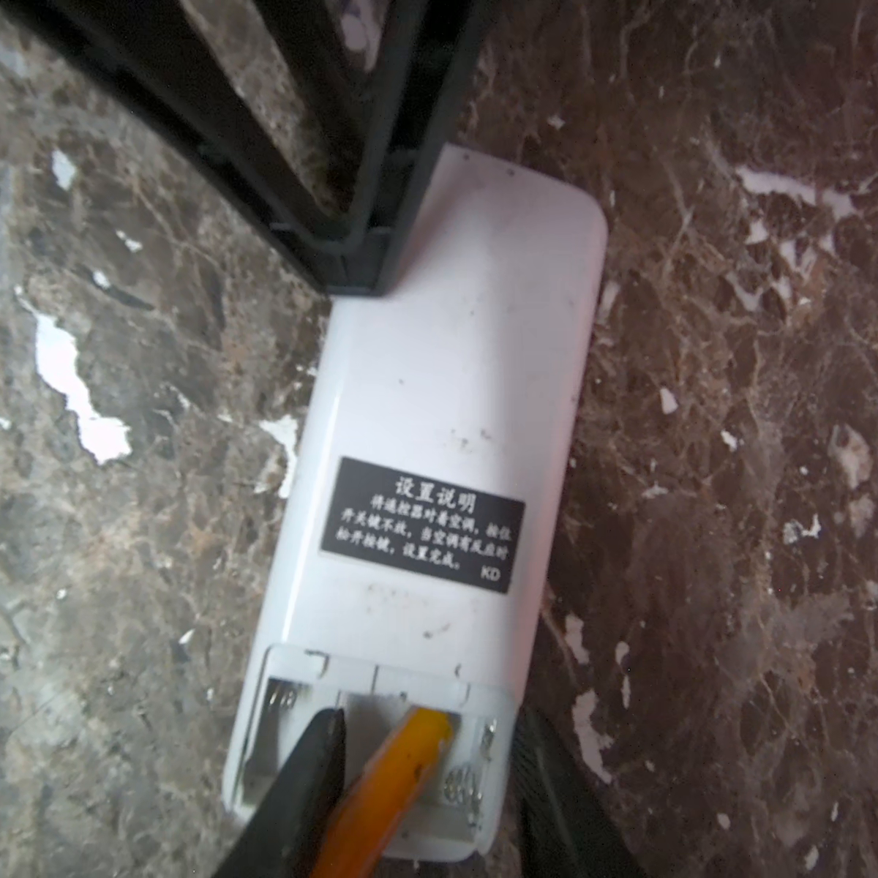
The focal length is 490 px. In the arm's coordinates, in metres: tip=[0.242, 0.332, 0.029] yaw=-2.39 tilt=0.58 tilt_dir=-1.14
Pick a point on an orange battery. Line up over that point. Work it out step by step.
Orange battery: pixel (397, 776)
Spot straight below the gripper: (420, 737)
Offset right in the picture ~ -0.006 m
Offset up in the picture ~ -0.001 m
Picture right, in the arm's axes = (cos(yaw), sin(yaw)) = (cos(-2.39), sin(-2.39)) = (-0.731, -0.683)
Picture up, in the arm's axes = (-sin(yaw), cos(yaw)) = (0.683, -0.731)
Move = offset right * picture right + offset up * picture up = -0.006 * (-0.731, -0.683) + (-0.001) * (0.683, -0.731) = (0.004, 0.005) m
Goal = tip + move = (0.242, 0.332) + (0.004, 0.005) = (0.246, 0.337) m
Length of the move = sqrt(0.004**2 + 0.005**2) = 0.006 m
Lined up to begin with (within 0.02 m)? 0.006 < 0.02, so yes
